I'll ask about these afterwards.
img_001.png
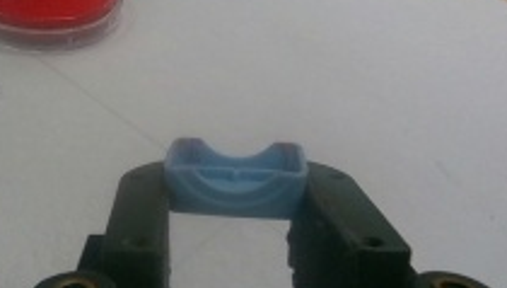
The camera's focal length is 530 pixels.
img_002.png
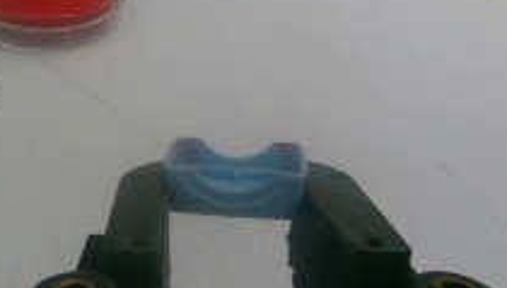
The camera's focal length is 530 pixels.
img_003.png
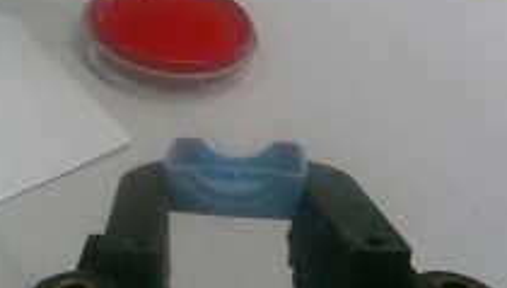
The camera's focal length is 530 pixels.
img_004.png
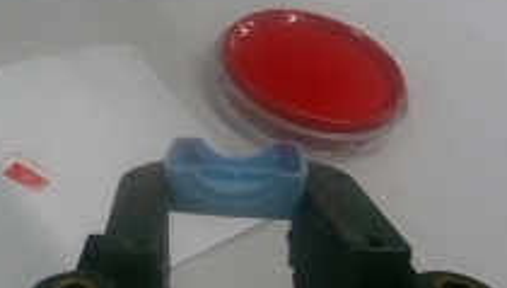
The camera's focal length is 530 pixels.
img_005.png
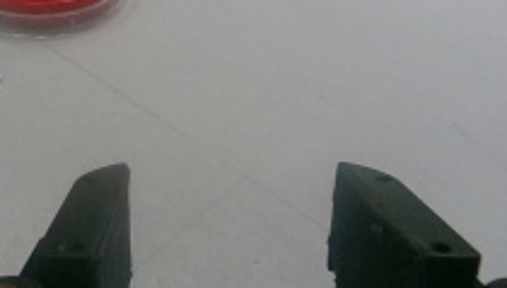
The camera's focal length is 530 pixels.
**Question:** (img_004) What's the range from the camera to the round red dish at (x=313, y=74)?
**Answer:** 21.6 cm.

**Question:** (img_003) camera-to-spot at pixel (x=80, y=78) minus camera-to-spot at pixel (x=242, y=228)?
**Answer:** 3.7 cm.

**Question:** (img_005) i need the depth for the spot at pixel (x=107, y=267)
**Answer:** 7.3 cm.

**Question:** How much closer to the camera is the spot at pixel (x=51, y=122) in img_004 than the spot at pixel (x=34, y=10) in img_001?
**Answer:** 5.5 cm.

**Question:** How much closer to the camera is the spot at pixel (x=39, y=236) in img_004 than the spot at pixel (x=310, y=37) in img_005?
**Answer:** 12.2 cm.

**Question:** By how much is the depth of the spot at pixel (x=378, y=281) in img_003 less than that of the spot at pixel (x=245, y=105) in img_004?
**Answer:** 12.6 cm.

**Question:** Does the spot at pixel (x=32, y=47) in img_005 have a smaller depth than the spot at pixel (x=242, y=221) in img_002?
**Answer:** No.

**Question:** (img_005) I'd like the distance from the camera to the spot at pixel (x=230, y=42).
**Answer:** 25.5 cm.

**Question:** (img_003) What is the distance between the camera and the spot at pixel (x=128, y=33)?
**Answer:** 22.6 cm.

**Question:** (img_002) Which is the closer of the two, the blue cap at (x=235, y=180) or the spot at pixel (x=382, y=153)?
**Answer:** The blue cap at (x=235, y=180).

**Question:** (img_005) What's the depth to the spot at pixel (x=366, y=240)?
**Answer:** 8.7 cm.

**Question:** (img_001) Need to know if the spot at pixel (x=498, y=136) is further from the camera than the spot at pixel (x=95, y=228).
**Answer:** Yes.

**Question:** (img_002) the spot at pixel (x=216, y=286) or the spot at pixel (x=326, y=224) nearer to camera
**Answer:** The spot at pixel (x=326, y=224).

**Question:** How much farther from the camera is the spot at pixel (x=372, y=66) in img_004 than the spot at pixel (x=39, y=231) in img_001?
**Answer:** 6.5 cm.

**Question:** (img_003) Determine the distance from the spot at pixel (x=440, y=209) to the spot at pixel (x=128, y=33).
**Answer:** 14.6 cm.

